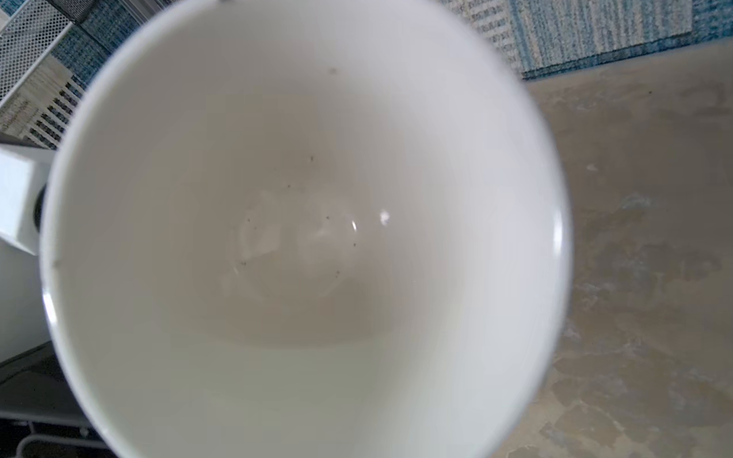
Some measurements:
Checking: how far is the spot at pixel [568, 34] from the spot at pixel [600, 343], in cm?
29.5 centimetres
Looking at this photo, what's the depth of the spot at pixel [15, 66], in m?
0.476 metres
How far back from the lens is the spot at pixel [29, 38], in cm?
48.6 centimetres
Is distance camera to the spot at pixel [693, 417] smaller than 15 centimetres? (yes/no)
no
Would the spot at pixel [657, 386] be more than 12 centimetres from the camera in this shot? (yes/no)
yes
